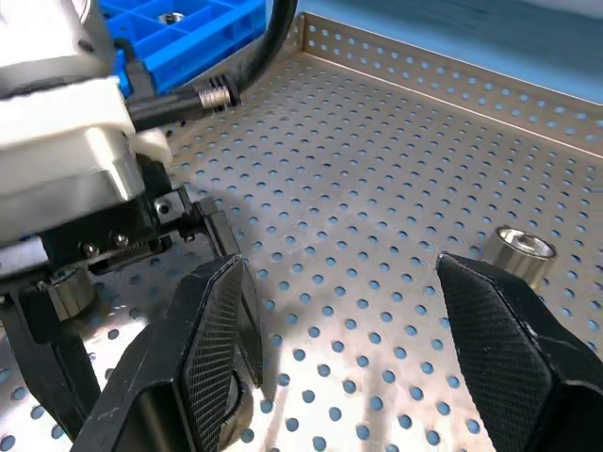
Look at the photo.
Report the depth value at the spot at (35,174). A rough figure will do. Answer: 8 cm.
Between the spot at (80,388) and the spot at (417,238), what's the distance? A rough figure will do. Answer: 20 cm.
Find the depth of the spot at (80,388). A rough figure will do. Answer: 12 cm.
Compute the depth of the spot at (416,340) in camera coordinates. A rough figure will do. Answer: 20 cm.
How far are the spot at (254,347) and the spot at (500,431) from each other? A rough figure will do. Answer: 11 cm.
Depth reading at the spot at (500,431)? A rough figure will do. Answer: 7 cm.
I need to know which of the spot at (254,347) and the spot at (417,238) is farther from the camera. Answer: The spot at (417,238).
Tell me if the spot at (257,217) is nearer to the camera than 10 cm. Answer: No.
